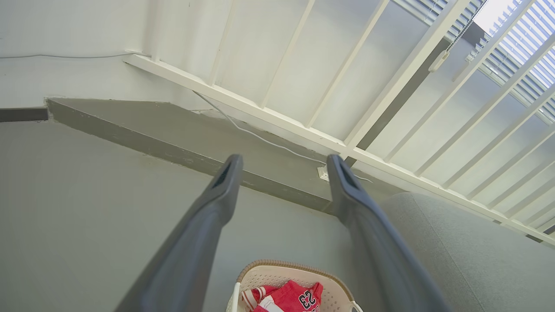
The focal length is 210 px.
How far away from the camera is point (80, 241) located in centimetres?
44.7

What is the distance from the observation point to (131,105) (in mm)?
746

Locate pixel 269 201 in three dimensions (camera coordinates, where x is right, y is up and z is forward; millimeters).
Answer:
(-32, -198, 793)

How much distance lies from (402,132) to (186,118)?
103.1 cm

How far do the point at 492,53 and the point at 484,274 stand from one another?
76.5 centimetres

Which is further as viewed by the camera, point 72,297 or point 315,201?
point 315,201

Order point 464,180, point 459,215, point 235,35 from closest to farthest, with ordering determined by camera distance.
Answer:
point 459,215, point 235,35, point 464,180

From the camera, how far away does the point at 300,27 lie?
62.0 cm

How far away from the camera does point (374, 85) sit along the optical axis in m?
0.988

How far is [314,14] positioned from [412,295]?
37.84 inches

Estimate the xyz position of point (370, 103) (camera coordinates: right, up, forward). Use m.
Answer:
(0.460, 0.226, 1.038)

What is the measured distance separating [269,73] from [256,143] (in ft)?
1.048

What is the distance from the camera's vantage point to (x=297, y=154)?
3.277 feet

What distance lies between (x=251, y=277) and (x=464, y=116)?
1.209 meters

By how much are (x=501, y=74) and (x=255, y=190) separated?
3.439ft

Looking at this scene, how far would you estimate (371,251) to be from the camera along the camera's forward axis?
0.201 ft

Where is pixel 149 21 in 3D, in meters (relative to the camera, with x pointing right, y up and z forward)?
(-0.387, 0.386, 0.622)

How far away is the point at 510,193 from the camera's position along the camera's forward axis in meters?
1.049

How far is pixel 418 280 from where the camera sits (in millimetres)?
51

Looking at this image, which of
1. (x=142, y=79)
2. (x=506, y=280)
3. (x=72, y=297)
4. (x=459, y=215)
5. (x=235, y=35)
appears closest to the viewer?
(x=72, y=297)

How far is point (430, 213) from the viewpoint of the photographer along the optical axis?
57.7 centimetres

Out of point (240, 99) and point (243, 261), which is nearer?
point (243, 261)
